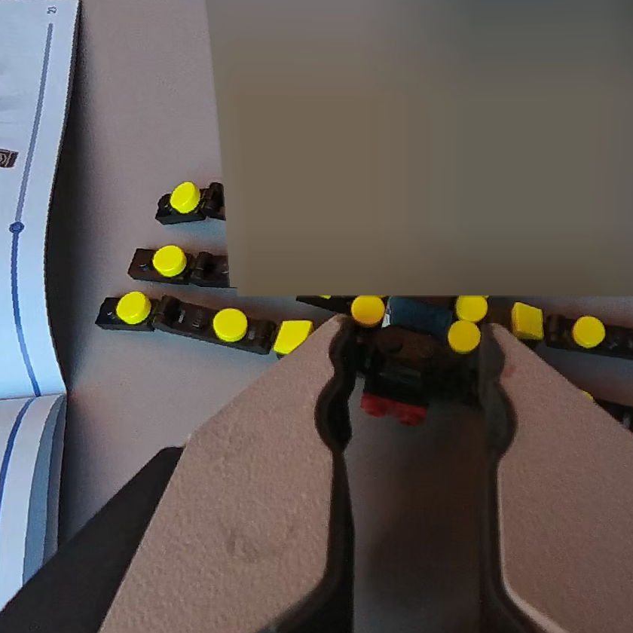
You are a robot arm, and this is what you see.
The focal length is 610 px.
Prompt: Which is farther out, the point at (x=283, y=411) or the point at (x=538, y=522)?
Response: The point at (x=283, y=411)

Prompt: What's the length of the vector from the point at (x=279, y=345) to the point at (x=283, y=411) in meters? Roughly is fine.
Response: 0.05 m

Prompt: Give the 3D distance separating the point at (x=59, y=370) and the point at (x=199, y=310). In meters, please. Roughly is fine.
Response: 0.04 m

Prompt: What's the depth to the point at (x=199, y=310) in meters? Roughly is fine.
Response: 0.16 m

Prompt: Measure the point at (x=592, y=356) to the point at (x=538, y=522), straight line. In meters, please. Roughly is fine.
Response: 0.10 m

Prompt: If I'm looking through this camera, how far away is the point at (x=592, y=356) in meters? Roughly is fine.
Response: 0.16 m

Prompt: The point at (x=59, y=370) is how far from the camera in meters? Roughly is fine.
Response: 0.16 m

